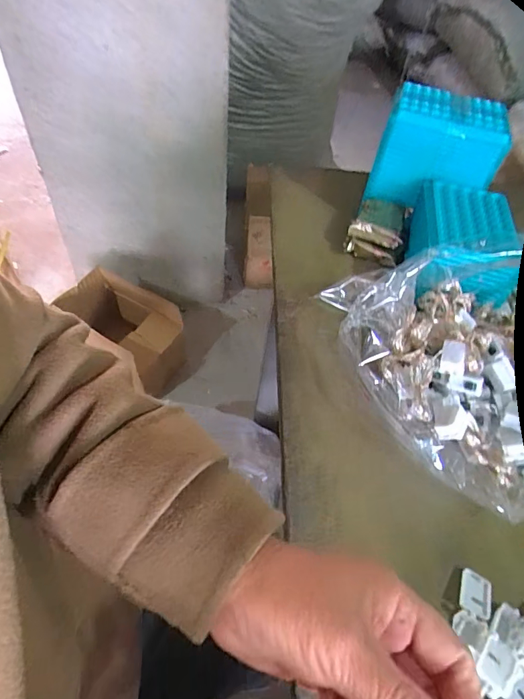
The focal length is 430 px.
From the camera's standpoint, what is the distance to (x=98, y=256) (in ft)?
3.879

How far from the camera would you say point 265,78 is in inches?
45.48

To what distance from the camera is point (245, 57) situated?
1086 mm

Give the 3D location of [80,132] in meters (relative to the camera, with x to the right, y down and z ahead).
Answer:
(-0.383, -0.458, 0.896)

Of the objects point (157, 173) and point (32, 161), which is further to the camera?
point (32, 161)

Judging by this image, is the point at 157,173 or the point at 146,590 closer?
the point at 146,590

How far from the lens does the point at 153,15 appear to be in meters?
0.724

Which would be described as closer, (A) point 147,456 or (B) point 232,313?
(A) point 147,456

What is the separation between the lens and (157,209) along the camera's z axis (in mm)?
1063

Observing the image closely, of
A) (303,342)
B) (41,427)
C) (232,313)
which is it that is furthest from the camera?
(232,313)

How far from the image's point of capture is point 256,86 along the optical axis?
1183mm

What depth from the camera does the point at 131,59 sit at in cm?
79.9

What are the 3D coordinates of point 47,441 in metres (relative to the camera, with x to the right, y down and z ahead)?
(-0.124, 0.053, 0.246)

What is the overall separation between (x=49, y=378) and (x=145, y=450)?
0.242 feet

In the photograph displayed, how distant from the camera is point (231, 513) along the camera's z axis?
0.216 meters

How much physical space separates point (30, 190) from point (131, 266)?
72.0 centimetres

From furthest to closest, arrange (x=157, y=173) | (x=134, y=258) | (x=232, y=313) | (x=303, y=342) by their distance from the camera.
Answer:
(x=232, y=313) → (x=134, y=258) → (x=157, y=173) → (x=303, y=342)

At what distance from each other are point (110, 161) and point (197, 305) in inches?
20.47

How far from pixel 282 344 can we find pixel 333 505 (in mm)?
156

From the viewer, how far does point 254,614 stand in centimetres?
18.9

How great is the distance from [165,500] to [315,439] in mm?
168

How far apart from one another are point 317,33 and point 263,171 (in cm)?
40.5

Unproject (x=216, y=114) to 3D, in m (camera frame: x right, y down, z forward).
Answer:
(-0.096, -0.500, 0.904)
